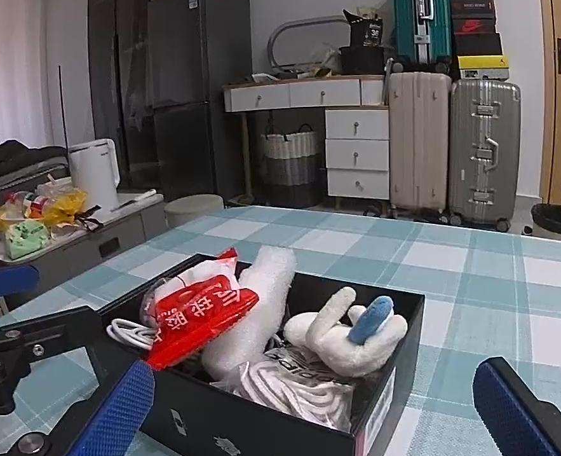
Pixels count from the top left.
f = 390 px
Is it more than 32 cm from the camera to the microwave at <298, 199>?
I can't find the microwave in this picture.
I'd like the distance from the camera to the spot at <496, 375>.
About 8.6 cm from the camera.
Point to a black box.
<270, 455>
